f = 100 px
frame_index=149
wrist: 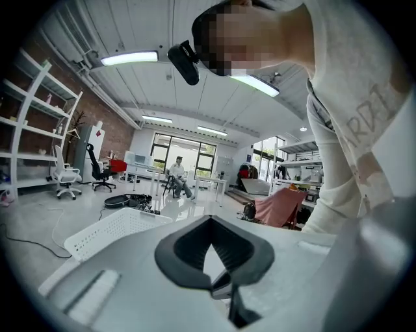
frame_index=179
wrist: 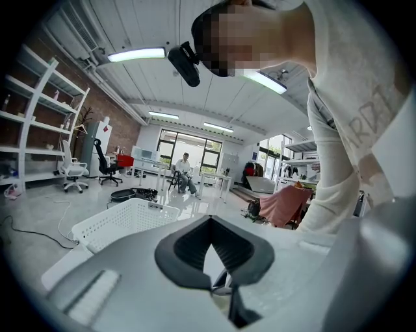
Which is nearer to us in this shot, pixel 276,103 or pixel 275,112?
It looks like pixel 276,103 is nearer.
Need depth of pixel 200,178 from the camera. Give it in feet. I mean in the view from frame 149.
I'd estimate 8.5 feet.
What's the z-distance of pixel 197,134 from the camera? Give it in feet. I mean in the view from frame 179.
17.3 feet.
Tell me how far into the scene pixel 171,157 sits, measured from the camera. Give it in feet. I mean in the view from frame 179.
It's 17.0 feet away.
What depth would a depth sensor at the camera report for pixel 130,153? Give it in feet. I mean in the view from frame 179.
Looks like 13.8 feet.
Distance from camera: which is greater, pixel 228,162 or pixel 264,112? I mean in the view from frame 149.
Farther: pixel 228,162
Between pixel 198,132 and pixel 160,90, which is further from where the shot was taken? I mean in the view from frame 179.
The farther one is pixel 198,132.
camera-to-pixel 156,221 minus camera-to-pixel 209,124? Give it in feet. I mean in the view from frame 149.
Depth difference is -11.5 feet.
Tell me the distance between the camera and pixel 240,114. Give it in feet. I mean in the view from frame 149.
9.3 feet from the camera.
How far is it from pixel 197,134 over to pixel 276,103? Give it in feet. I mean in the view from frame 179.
It's about 13.3 feet.
